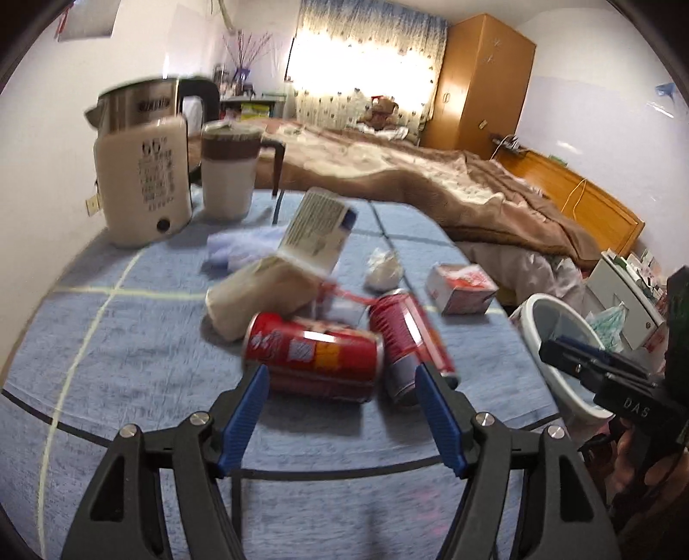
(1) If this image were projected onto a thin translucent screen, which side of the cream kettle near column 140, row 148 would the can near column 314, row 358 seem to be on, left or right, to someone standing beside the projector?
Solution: right
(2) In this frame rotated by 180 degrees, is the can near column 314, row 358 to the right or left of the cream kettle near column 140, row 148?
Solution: left
